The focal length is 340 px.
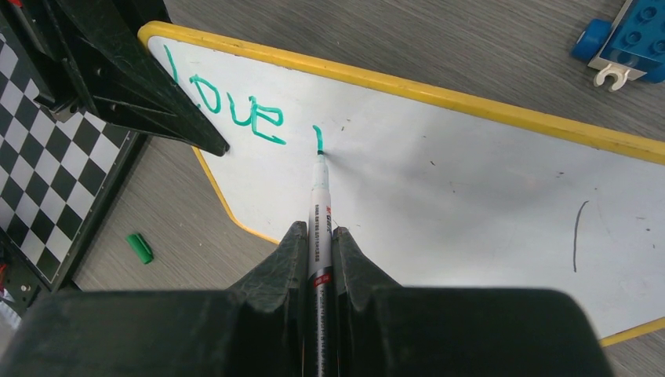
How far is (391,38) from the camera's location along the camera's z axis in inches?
12.25

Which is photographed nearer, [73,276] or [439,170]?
[439,170]

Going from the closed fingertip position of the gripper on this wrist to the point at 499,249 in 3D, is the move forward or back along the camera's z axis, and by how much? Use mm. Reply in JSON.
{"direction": "forward", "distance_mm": 38}

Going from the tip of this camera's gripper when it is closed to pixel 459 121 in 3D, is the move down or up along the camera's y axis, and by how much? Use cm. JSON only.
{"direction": "up", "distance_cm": 4.6}

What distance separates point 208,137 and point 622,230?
21.9 centimetres

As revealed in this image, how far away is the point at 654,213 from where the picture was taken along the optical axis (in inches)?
4.97

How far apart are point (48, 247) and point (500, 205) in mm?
533

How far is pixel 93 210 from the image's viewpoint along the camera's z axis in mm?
411

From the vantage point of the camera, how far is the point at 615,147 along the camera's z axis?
0.370 ft

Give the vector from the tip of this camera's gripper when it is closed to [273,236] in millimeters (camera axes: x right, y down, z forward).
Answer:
(-49, 23, 171)

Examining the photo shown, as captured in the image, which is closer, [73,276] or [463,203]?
[463,203]

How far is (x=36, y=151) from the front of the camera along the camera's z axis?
438 mm

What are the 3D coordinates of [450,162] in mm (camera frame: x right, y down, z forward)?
(55, -13, 153)

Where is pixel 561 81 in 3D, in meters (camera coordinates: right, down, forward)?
(0.187, -0.089, 0.270)

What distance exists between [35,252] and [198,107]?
0.42 metres

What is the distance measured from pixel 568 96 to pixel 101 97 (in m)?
0.33

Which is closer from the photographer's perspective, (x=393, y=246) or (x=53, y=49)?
(x=53, y=49)

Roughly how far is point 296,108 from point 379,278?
10.5cm

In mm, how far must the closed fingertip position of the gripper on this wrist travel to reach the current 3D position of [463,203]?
76

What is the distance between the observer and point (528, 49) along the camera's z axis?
0.28 metres

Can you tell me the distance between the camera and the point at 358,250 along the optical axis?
0.371ft

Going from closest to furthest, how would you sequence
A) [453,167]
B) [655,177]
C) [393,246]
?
[655,177]
[453,167]
[393,246]

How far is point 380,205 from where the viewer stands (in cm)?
20.6

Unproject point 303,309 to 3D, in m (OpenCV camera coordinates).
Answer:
(-0.007, 0.034, 0.100)

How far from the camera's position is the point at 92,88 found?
189 mm

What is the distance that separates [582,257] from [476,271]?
2.55 inches

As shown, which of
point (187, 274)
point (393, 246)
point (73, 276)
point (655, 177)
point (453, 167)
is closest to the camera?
point (655, 177)
